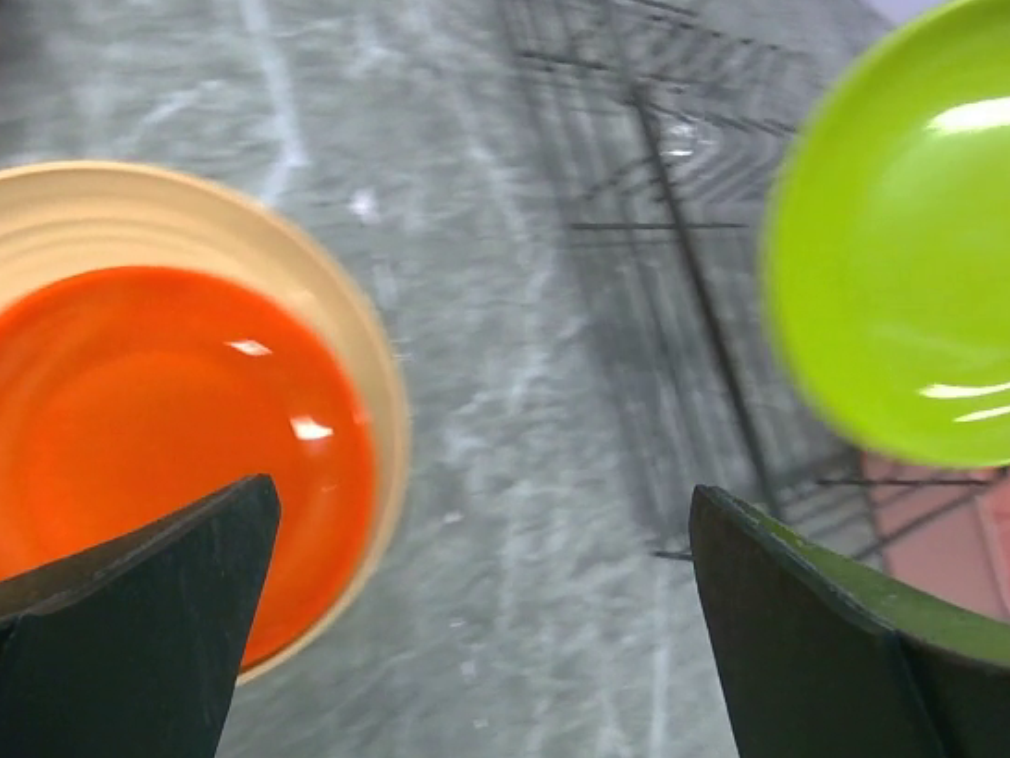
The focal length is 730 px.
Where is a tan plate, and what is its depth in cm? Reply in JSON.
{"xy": [8, 232], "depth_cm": 25.7}
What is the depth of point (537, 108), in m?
0.449
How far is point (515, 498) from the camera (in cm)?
37.2
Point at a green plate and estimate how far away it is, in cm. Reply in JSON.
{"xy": [938, 217], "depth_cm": 24.0}
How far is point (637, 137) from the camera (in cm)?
49.9
